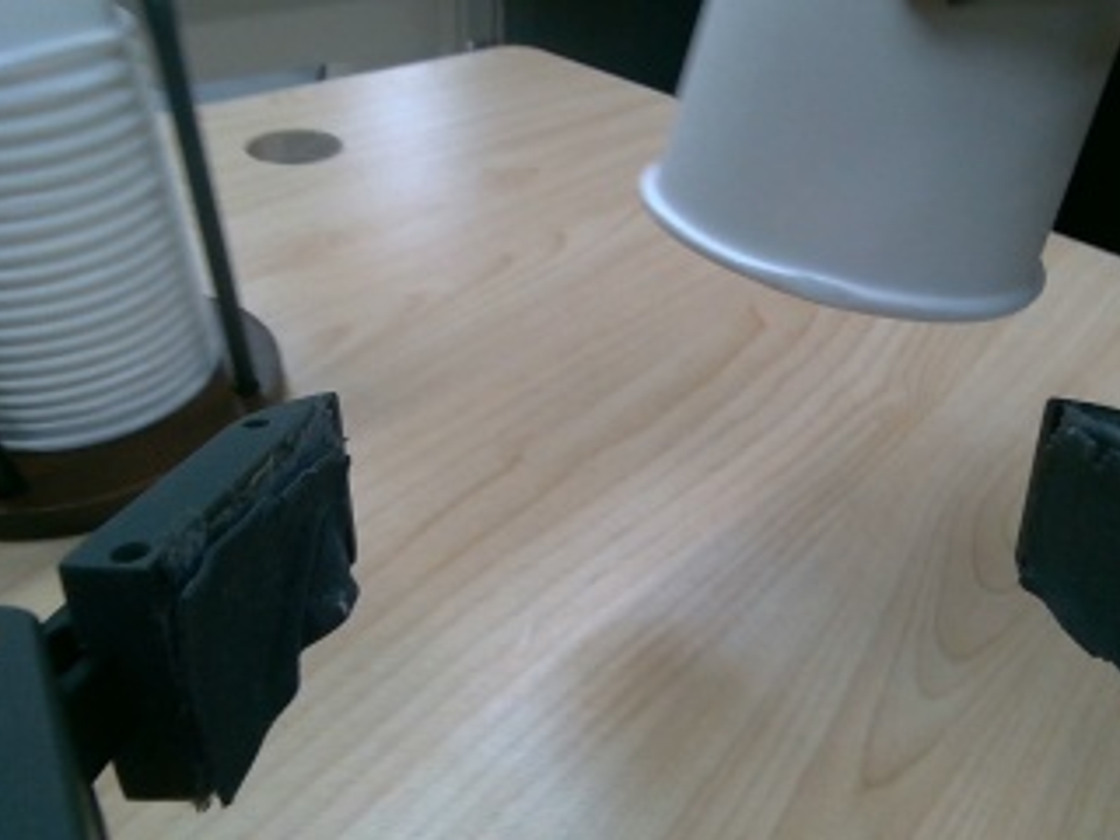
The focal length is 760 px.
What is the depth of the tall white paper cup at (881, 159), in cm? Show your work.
Physical size: about 6.6 cm
Endpoints: (663, 159), (1072, 159)
Size in pixels = 1072 - 663 = 409 px
Distance from the camera = focal length * physical size / size in pixels = 760 * 6.6 / 409 = 12.3 cm
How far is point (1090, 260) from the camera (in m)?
0.390
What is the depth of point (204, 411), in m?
0.223
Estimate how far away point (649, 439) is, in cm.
24.9
